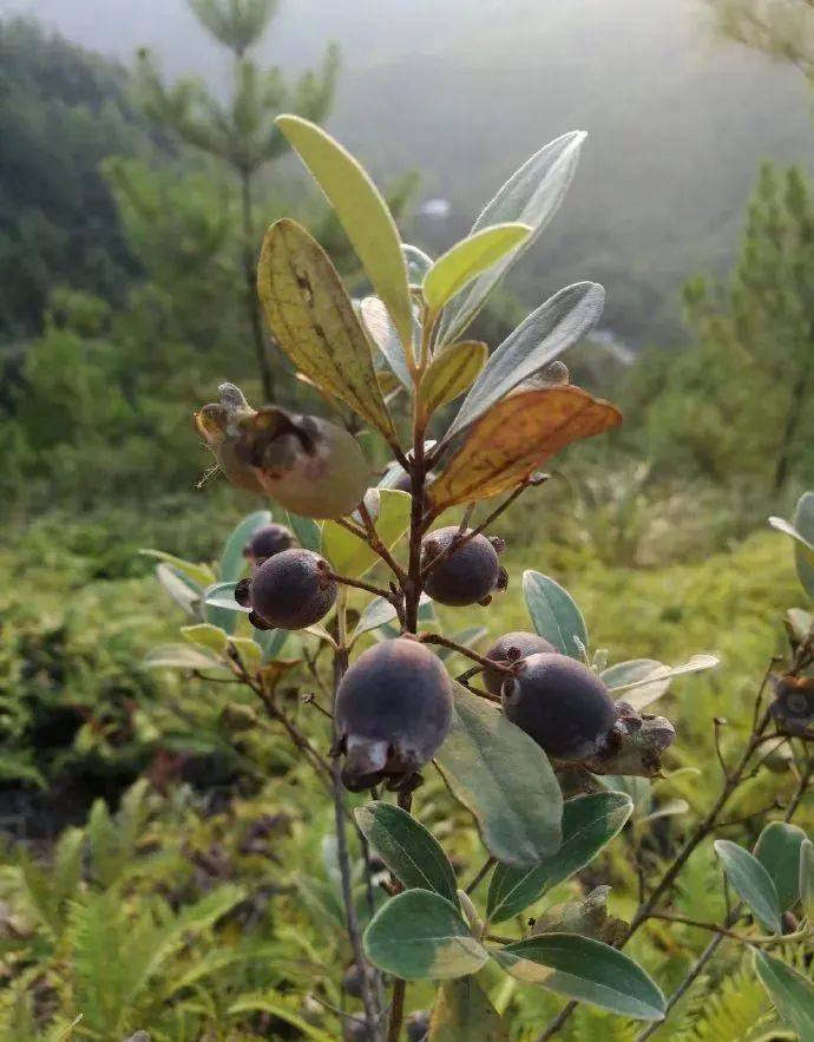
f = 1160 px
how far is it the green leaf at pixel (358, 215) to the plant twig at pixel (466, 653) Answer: 6.4 centimetres
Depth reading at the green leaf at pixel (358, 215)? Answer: 14.7 centimetres
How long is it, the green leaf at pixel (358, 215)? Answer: 3.1 centimetres
